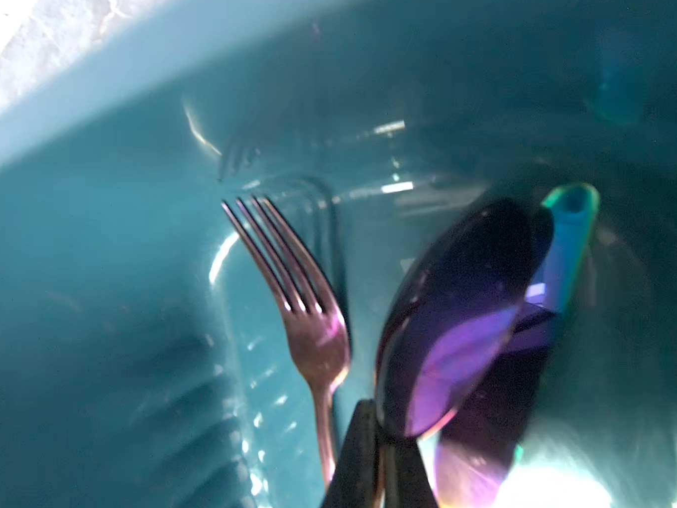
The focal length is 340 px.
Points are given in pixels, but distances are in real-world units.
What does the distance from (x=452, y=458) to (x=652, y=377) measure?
0.174ft

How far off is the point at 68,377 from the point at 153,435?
3.1 cm

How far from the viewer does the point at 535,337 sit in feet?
0.263

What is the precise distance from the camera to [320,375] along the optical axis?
11.2cm

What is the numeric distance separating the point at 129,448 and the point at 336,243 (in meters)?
0.084

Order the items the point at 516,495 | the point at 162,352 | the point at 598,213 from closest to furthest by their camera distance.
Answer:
the point at 598,213 < the point at 516,495 < the point at 162,352

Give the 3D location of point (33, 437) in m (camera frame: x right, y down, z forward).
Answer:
(-0.074, 0.042, 0.096)

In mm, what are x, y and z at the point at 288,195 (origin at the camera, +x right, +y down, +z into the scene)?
(-14, -17, 102)

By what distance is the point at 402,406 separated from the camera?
8.5 cm

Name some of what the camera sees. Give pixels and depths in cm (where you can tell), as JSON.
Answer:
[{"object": "fork", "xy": [302, 302], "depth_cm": 10.7}, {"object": "purplish spoon", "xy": [458, 321]}]

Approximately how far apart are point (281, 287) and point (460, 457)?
0.227 ft

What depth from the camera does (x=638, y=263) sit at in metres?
0.068

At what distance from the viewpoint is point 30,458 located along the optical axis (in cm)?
9.6

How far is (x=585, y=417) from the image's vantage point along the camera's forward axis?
0.078 meters

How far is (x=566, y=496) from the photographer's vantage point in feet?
0.272

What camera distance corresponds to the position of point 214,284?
124 mm

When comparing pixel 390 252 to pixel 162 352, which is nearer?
pixel 390 252

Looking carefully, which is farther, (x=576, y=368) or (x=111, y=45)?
(x=111, y=45)
